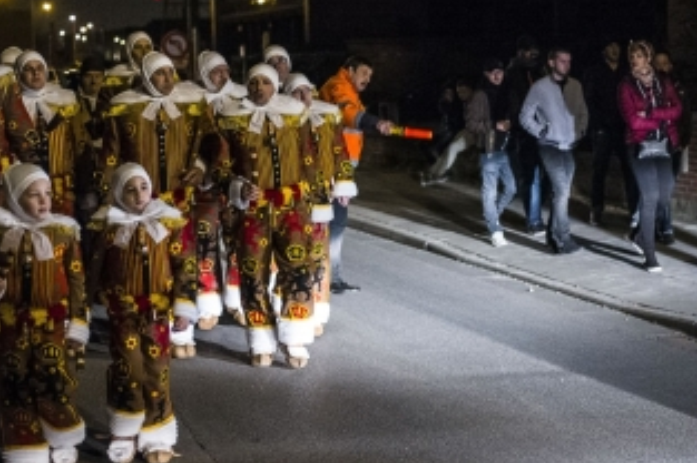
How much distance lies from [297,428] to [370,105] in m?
23.0

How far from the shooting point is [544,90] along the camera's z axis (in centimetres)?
1271

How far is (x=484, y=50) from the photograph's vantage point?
145 ft

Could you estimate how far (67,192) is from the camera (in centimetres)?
937

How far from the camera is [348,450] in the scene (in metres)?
7.09

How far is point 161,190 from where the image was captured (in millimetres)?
8735

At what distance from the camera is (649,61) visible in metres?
11.7

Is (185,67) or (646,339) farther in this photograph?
(185,67)

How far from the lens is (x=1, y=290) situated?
6.55m

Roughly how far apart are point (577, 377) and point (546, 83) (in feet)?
15.1

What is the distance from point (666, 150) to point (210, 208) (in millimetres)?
4524

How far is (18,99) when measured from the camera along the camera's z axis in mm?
8533

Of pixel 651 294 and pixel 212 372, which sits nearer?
pixel 212 372

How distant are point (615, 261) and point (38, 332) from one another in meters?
7.15

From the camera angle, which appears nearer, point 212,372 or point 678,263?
point 212,372

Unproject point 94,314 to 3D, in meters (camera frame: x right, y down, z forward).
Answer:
(-1.85, 0.61, 10.88)

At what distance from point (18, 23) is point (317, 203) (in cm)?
3280

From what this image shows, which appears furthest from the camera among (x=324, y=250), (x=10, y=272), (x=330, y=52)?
(x=330, y=52)

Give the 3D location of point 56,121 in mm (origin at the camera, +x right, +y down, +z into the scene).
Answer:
(-1793, -680, 9164)

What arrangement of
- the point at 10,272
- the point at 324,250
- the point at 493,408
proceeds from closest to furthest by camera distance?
the point at 10,272, the point at 493,408, the point at 324,250

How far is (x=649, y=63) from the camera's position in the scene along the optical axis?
11.7 metres

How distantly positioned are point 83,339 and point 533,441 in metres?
2.22

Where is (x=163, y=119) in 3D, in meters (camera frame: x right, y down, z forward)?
(-1.08, -0.66, 8.67)
